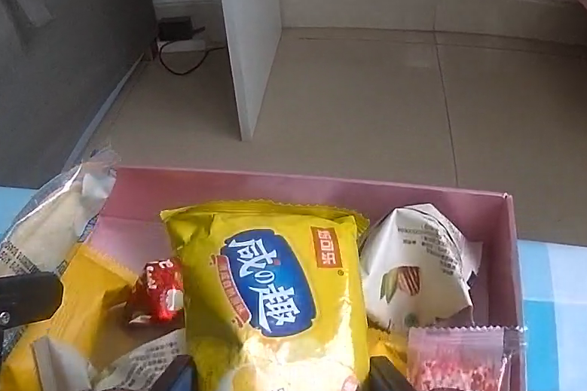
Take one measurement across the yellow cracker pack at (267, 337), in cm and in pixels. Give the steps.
Real size ≈ 4.5 cm
Edges: (187, 343), (366, 330)
Apparent size = sqrt((366 - 187)^2 + (343 - 330)^2) = 179 px
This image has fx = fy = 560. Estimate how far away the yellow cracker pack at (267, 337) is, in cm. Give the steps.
Depth = focal length * real size / apparent size = 560 * 4.5 / 179 = 14.1 cm
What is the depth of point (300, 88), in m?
1.00
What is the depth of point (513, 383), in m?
0.20
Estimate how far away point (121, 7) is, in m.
0.93
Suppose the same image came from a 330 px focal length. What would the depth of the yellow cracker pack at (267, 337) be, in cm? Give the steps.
Depth = focal length * real size / apparent size = 330 * 4.5 / 179 = 8.3 cm
